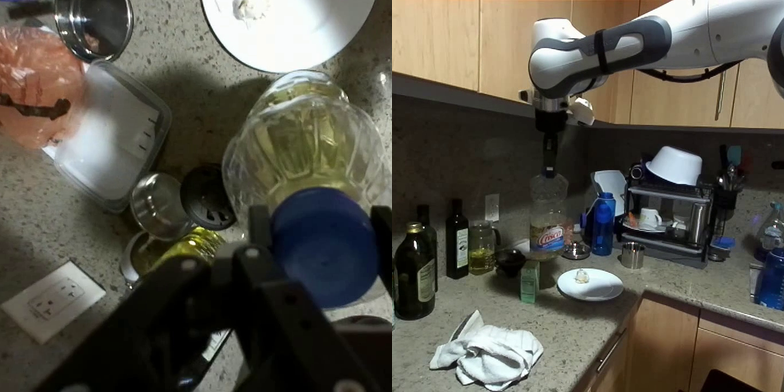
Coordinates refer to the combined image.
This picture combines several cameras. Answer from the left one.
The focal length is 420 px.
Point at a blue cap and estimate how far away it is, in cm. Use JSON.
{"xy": [325, 260], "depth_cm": 15.4}
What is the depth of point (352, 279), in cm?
15.4
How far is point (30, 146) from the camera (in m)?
0.666
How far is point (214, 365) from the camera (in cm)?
58.7
